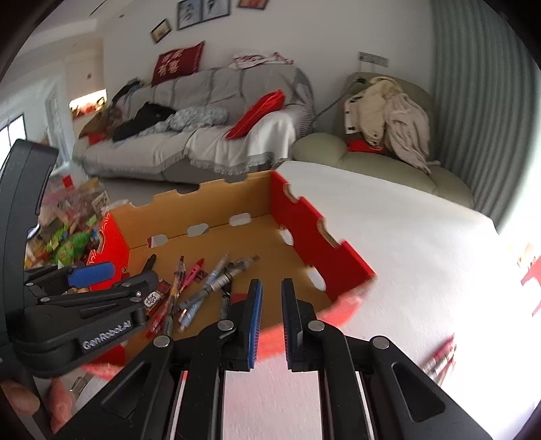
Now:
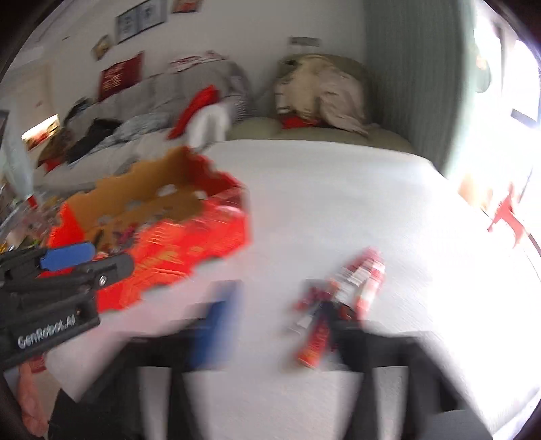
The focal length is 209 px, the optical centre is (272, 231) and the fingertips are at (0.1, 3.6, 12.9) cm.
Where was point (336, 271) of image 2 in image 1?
[426, 361]
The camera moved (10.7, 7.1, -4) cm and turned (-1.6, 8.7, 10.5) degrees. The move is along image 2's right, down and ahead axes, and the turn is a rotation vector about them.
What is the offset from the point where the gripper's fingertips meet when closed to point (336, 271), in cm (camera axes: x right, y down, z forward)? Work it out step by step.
Same point in image 1: (426, 361)
Lens distortion: too large to triangulate
Estimated depth ≈ 24.8 cm
Right of the camera ≈ 8.1 cm
Down from the camera ≈ 5.0 cm
Offset = (right, down, depth) − fingertips = (8.1, 5.0, 24.8) − (0.1, 3.6, 12.9) = (8.0, 1.4, 11.9) cm
Would the fingertips close on that exact spot? no
